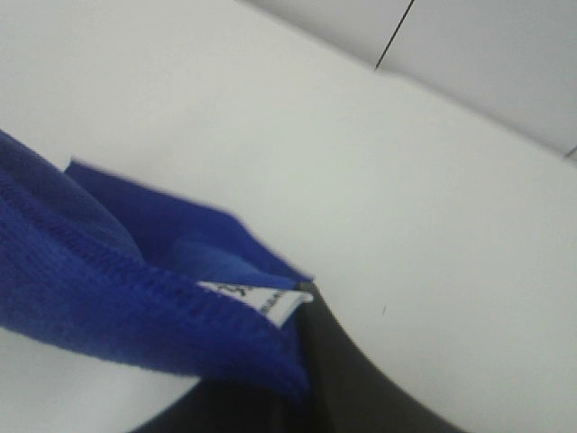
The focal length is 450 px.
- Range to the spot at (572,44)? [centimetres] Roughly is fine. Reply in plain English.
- The depth of the spot at (572,44) is 73 centimetres.
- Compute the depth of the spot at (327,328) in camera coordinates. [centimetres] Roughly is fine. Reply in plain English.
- The camera's distance to the spot at (327,328) comes out to 9 centimetres.
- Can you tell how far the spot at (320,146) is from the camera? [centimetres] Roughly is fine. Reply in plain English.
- Seen from the camera, the spot at (320,146) lies at a depth of 70 centimetres.
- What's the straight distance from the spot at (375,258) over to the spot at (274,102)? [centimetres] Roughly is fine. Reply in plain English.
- A straight line from the spot at (375,258) to the spot at (274,102) would be 30 centimetres long.
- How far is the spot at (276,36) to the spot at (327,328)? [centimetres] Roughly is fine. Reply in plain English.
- The direct distance between the spot at (276,36) and the spot at (327,328) works out to 79 centimetres.
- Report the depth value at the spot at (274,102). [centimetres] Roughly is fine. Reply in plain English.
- The z-distance from the camera to the spot at (274,102) is 72 centimetres.
